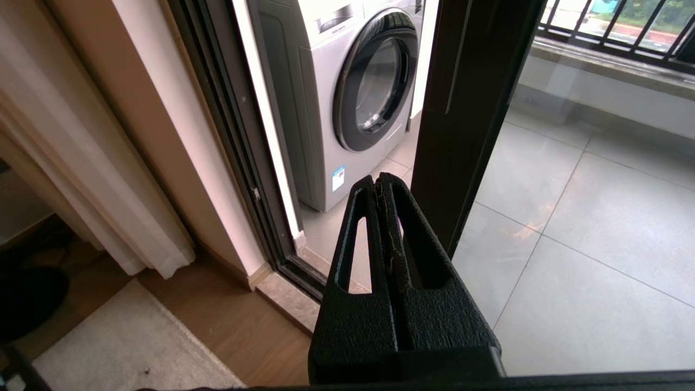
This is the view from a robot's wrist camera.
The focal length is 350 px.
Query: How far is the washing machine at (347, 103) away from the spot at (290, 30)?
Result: 0.3 m
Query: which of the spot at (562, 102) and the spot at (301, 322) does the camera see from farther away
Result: The spot at (562, 102)
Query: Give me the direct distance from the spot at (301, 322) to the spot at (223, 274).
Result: 0.4 m
